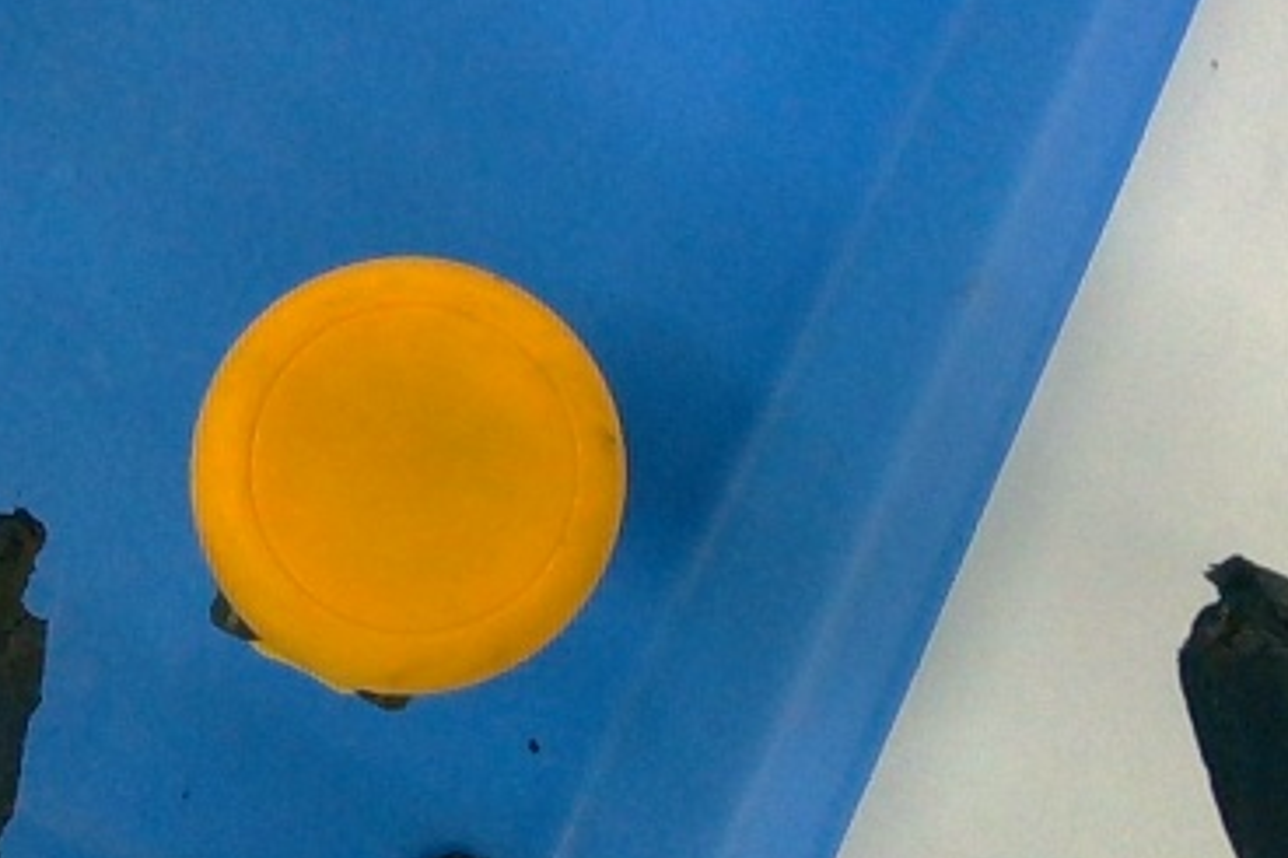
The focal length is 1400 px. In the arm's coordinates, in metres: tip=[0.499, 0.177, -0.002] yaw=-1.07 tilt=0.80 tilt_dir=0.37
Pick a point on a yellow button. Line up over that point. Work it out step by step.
Yellow button: pixel (407, 471)
Where the gripper would land: (562, 621)
Offset right in the picture: about -0.014 m
Offset up in the picture: about 0.012 m
Picture right, in the arm's axes = (cos(yaw), sin(yaw)) = (cos(-1.07), sin(-1.07)) = (0.480, -0.877)
Picture up, in the arm's axes = (-sin(yaw), cos(yaw)) = (0.877, 0.480)
Move = offset right * picture right + offset up * picture up = -0.014 * (0.480, -0.877) + 0.012 * (0.877, 0.480) = (0.004, 0.018) m
New position = tip + move = (0.499, 0.177) + (0.004, 0.018) = (0.503, 0.195) m
Length of the move = sqrt(0.004^2 + 0.018^2) = 0.018 m
Lined up to begin with (within 0.02 m)? 0.018 < 0.02, so yes
